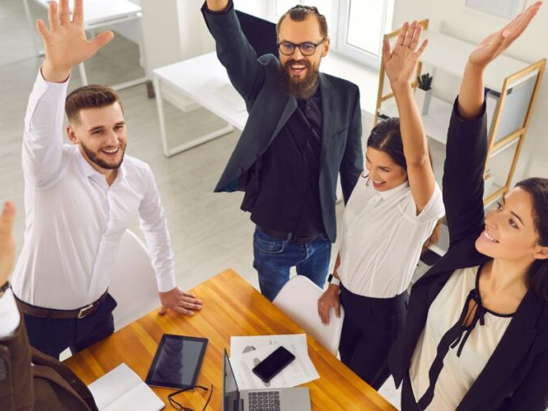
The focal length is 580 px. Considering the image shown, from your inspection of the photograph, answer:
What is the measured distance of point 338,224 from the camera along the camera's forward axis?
3.90 metres

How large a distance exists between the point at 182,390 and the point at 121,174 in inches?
29.6

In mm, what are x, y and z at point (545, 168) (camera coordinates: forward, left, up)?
(2947, -1408, 193)

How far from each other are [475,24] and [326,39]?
3.92 ft

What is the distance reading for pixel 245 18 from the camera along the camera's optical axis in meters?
3.28

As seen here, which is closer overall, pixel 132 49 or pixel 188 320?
pixel 188 320

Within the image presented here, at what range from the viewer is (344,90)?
2256mm

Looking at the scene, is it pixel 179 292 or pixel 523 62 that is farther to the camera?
pixel 523 62

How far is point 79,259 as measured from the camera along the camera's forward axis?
1959 mm

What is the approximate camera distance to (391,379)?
294 centimetres

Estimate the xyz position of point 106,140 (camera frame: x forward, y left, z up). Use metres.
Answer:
(1.87, 0.54, 0.21)

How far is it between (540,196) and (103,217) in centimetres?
134

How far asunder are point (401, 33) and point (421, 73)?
1.76m

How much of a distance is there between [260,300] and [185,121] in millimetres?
3018

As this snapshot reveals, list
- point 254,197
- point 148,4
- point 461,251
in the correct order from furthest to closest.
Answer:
point 148,4
point 254,197
point 461,251

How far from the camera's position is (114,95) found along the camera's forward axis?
1934 mm

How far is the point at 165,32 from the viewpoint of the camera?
4.87 m

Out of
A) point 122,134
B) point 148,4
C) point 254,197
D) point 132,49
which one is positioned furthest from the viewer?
point 132,49

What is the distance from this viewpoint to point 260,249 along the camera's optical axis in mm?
2530

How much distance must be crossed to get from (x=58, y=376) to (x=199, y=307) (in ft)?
2.70

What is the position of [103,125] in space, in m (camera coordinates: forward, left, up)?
(1.88, 0.55, 0.26)

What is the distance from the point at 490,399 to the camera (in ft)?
5.12

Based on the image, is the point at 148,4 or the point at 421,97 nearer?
the point at 421,97
